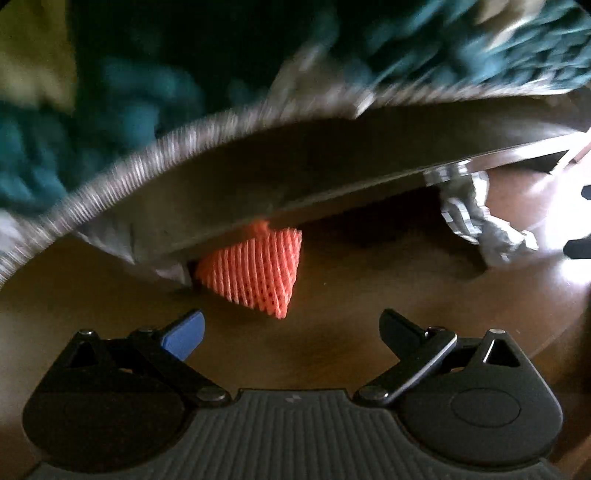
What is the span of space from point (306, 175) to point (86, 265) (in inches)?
12.39

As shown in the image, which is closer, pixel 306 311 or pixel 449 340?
pixel 449 340

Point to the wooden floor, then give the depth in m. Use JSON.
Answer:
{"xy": [332, 332], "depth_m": 0.235}

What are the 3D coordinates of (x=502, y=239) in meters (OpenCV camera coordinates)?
(0.208, -0.005, 0.217)

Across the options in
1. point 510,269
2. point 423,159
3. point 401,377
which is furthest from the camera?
point 510,269

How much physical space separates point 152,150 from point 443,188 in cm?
26.0

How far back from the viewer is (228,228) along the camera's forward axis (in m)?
0.175

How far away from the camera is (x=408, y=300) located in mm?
232

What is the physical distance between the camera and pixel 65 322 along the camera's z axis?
0.272 m

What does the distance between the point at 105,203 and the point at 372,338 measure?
8.74 inches

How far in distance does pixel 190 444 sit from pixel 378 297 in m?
0.220

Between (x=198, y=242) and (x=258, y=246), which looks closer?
(x=198, y=242)

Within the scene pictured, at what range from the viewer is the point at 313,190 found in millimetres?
172

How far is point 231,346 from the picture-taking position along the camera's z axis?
0.802 feet

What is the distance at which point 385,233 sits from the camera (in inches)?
9.92

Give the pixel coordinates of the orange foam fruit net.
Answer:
[255, 271]

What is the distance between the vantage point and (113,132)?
66 mm

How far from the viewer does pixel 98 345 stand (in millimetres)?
72

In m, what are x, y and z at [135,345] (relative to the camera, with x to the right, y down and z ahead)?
(-0.054, 0.035, 0.080)
